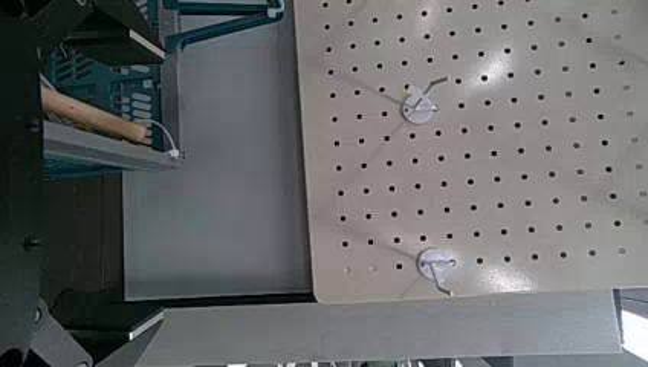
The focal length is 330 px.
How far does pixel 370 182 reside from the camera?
1.240 ft

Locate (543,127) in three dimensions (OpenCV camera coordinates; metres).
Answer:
(0.241, -0.064, 0.362)

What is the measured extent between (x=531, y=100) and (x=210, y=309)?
0.46 meters

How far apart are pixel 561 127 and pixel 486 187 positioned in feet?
0.34

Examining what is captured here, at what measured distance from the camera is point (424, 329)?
1.274 feet

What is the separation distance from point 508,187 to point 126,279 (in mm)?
485

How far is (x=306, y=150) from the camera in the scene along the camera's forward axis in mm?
390

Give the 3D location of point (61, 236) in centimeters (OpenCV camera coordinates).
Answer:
(-28.4, 5.5, 35.4)

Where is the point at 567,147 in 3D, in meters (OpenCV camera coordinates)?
(0.265, -0.042, 0.358)

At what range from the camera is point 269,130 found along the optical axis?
0.43 m

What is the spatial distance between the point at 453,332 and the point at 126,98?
44.2 cm

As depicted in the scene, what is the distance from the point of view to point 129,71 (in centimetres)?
33.6

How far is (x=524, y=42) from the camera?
37.2 cm

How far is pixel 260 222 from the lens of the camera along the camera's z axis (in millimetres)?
418

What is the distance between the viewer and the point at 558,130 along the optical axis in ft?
1.18

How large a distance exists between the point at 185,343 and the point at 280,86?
35.1 centimetres

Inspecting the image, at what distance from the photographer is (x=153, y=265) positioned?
0.43 meters

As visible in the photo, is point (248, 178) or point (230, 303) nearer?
point (230, 303)

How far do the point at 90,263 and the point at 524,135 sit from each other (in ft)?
1.71

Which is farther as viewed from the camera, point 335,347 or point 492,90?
point 335,347

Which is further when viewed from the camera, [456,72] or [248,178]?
[248,178]
